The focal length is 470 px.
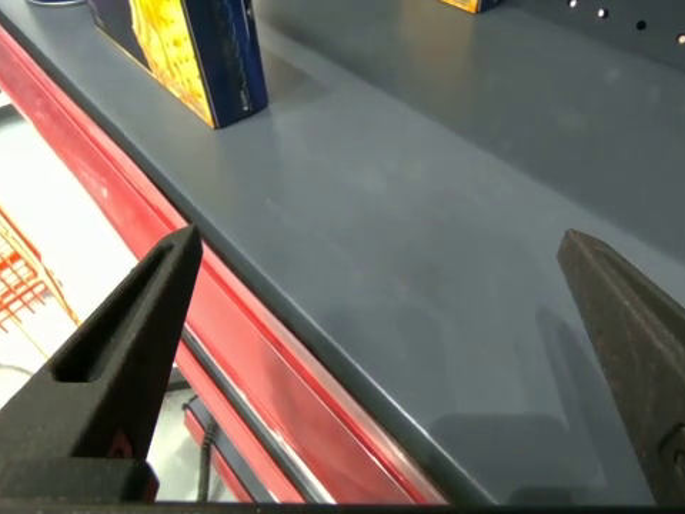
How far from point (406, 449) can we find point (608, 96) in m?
0.21

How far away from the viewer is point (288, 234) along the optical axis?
175 millimetres

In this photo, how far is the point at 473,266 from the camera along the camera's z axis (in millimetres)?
164

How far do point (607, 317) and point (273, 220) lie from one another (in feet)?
0.39

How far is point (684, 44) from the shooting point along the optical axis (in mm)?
255

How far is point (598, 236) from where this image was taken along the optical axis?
6.93 inches

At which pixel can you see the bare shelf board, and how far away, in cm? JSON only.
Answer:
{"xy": [468, 214], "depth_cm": 18.1}

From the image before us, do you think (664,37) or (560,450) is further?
(664,37)

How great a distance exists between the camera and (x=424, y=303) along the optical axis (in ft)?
0.51

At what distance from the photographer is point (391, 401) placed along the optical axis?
5.22 inches

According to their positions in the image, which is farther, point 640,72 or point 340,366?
point 640,72

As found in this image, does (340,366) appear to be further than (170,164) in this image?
No

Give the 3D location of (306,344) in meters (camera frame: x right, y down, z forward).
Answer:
(-0.012, 0.028, 0.151)

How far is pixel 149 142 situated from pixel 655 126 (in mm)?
240

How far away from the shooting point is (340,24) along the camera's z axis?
0.963 feet

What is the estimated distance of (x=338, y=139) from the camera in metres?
0.21

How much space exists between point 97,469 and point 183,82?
198 millimetres

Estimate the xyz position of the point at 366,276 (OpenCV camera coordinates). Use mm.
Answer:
(8, 7, 162)
